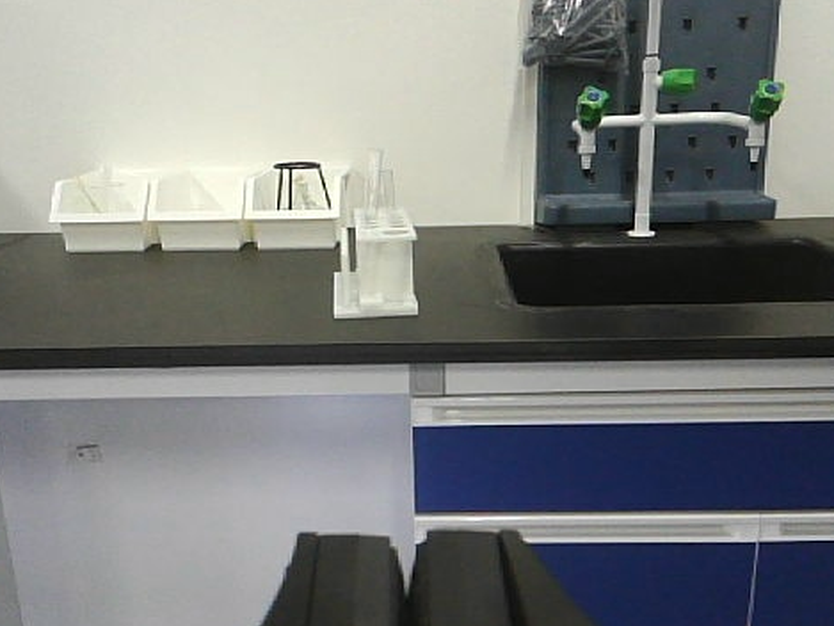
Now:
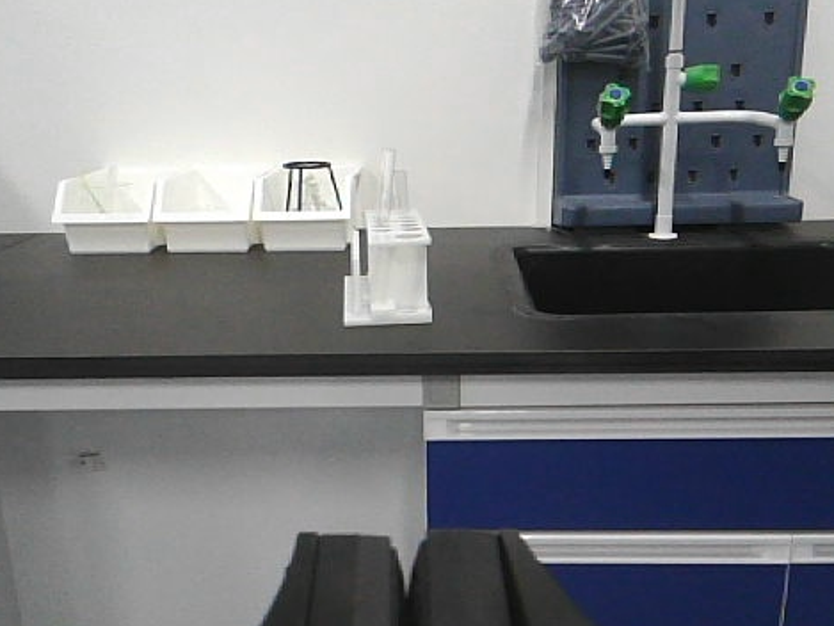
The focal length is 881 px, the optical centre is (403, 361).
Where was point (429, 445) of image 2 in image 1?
[415, 431]
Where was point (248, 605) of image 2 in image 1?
[242, 592]
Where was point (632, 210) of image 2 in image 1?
[611, 209]
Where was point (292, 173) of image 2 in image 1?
[282, 173]
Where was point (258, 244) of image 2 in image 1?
[250, 242]
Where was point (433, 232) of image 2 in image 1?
[419, 229]
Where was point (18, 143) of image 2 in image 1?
[14, 144]
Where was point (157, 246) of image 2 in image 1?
[151, 244]
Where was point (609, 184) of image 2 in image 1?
[589, 183]
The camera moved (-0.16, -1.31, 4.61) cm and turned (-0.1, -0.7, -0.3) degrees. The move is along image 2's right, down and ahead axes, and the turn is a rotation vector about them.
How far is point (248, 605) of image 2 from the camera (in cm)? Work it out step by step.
Match in image 1: (242, 592)
Lens distortion: small
With the camera's turn undone = (242, 592) rotated by (0.1, 0.7, 0.3) degrees = (252, 589)
Shift in y = 589 - 605 = -16 px
Pixels from centre = 589 - 361 = 228 px
Depth = (focal length * move down - pixels from centre * move ahead) / shift = (881 * (-1.31) - 228 * 4.61) / (-16) = (-1154.11 - 1051.08) / (-16) = -2205.19 / (-16) = 137.8 cm
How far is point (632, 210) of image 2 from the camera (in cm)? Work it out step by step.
Match in image 1: (611, 209)
Lens distortion: small
With the camera's turn undone = (611, 209) rotated by (0.1, 0.7, 0.3) degrees = (623, 208)
Shift in x = 623 - 632 = -9 px, too small to triangulate
Estimated depth ~ 146.6 cm
